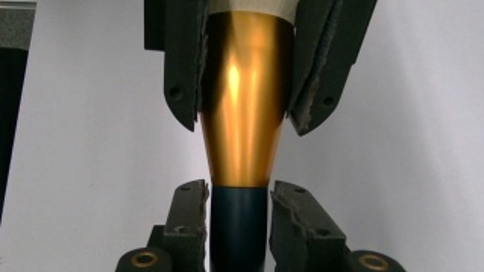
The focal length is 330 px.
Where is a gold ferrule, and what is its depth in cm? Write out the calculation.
Location: (249, 41)
Edge pixels: (202, 96), (285, 103)
Size in the image = sqrt((285 - 202)**2 + (103 - 96)**2) = 83 px
True size ~ 2.0 cm
Distance from the camera = focal length * true size / size in the image = 330 * 2.0 / 83 = 8.0 cm
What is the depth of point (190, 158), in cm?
18.9
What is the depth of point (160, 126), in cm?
19.5
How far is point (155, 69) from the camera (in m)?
0.210
